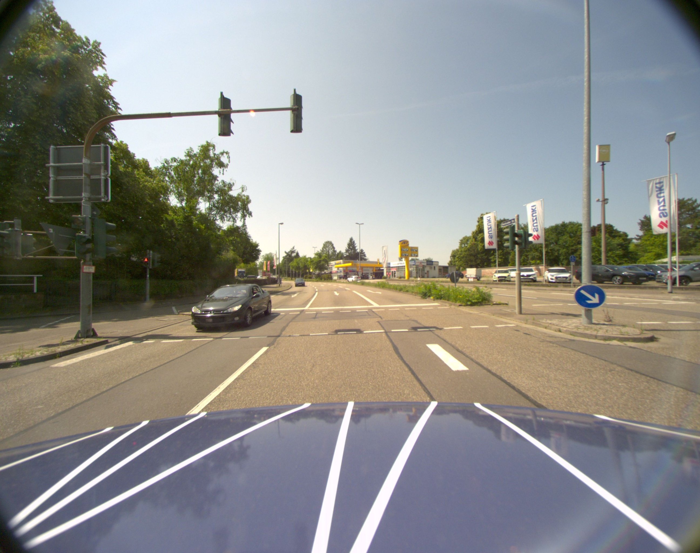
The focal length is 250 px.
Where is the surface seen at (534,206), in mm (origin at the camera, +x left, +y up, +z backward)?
(-17230, 6811, -23146)

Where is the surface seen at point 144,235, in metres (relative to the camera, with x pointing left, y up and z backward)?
(14.08, 3.00, -16.73)

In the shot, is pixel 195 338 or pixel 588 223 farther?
pixel 588 223

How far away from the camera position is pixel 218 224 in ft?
85.7

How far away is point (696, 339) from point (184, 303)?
73.5ft

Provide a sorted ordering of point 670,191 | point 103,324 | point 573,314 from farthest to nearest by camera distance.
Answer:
1. point 670,191
2. point 103,324
3. point 573,314

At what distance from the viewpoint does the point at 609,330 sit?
597cm

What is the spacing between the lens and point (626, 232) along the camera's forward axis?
68.3 m

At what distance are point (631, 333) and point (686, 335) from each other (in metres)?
1.10

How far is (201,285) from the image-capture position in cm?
2100

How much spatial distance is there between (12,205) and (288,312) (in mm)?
14784

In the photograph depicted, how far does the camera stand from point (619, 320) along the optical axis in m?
7.77

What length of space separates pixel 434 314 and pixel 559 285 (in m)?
18.6

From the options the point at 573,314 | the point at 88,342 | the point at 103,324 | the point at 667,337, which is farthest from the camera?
the point at 103,324

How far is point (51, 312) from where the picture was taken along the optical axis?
41.4 feet

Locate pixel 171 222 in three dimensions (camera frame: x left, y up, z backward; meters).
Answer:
(13.70, 4.31, -18.77)

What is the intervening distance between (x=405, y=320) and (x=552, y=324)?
167 inches

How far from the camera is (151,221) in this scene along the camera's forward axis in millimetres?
25358

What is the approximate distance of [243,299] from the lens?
328 inches

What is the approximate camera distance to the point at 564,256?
252ft

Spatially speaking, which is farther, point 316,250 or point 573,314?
point 316,250

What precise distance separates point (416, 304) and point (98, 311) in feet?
57.3
